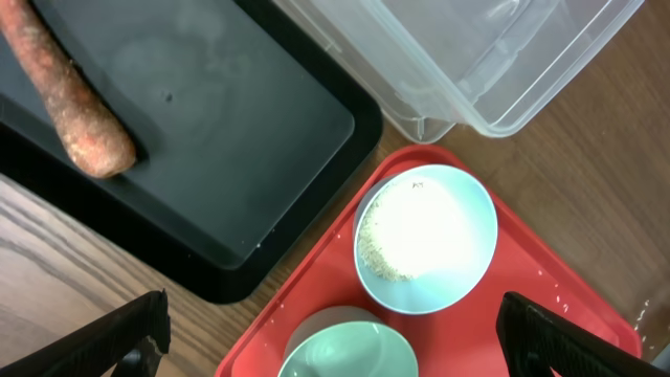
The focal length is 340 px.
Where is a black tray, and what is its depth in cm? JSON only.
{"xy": [249, 118], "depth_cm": 25.8}
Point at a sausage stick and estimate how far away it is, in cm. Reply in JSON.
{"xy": [98, 146], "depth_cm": 21.1}
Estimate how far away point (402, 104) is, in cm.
28.0
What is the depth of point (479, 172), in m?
0.313
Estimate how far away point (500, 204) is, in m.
0.307
